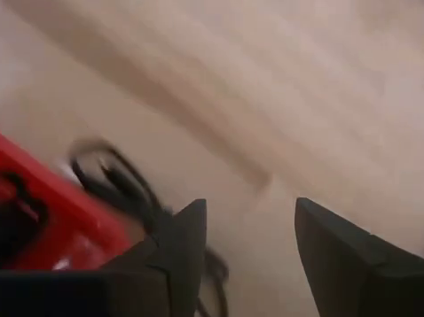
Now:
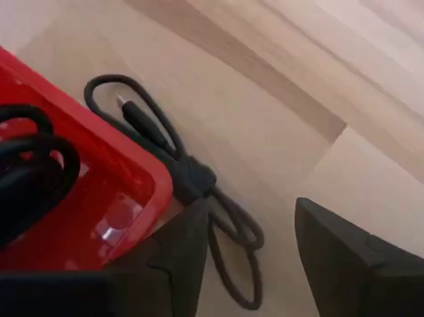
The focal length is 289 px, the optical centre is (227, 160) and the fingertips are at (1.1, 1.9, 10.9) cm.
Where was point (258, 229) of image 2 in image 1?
[224, 265]
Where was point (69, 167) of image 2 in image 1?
[42, 220]
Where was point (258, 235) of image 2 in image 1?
[224, 271]
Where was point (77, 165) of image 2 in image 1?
[46, 219]
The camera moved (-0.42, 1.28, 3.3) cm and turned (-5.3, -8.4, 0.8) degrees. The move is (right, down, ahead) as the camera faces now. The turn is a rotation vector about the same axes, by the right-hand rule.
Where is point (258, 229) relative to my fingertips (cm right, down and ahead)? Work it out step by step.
Match in image 1: (224, 265)
Lens distortion: small
Corrected for the turn = (224, 265) rotated by (5.3, 8.4, -0.8) degrees = (267, 236)
Parallax in x = 267 - 258 = 9 px, too small to triangulate
Depth by eye ≈ 12.8 cm
Right of the camera = (x - centre x) * depth / focal length = (258 - 227) * 12.8 / 289 = 1.4 cm
Down from the camera = (y - centre y) * depth / focal length = (229 - 160) * 12.8 / 289 = 3.1 cm
From the fingertips = (right, down, depth) - fingertips = (1.4, 3.1, 12.8) - (1.1, 1.9, 10.9) = (0.3, 1.2, 1.9) cm
Between the fingers? maybe
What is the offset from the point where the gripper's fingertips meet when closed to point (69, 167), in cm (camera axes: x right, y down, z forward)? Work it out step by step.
Match in image 1: (42, 220)
Lens distortion: small
Corrected for the turn = (42, 220) rotated by (5.3, 8.4, -0.8) degrees = (100, 191)
Parallax in x = 100 - 69 = 31 px
Pixels from centre = 100 - 227 = -127 px
Depth = (focal length * move right - pixels from centre * move ahead) / parallax = (289 * (-0.42) - (-127) * 3.3) / 31 = (-121.38 - (-419.1)) / 31 = 297.72 / 31 = 9.6 cm
Right of the camera = (x - centre x) * depth / focal length = (69 - 227) * 9.6 / 289 = -5.2 cm
Down from the camera = (y - centre y) * depth / focal length = (167 - 160) * 9.6 / 289 = 0.2 cm
From the fingertips = (right, down, depth) - fingertips = (-5.2, 0.2, 9.6) - (1.1, 1.9, 10.9) = (-6.3, -1.7, -1.3) cm
Between the fingers? no
